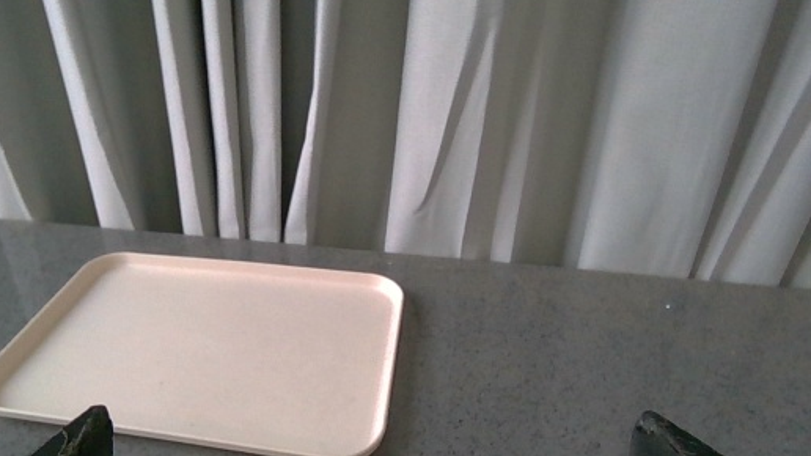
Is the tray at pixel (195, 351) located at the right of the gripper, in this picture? nope
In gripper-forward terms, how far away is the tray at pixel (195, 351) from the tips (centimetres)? 33.7 cm
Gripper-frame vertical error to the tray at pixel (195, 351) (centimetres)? 23.0 cm down
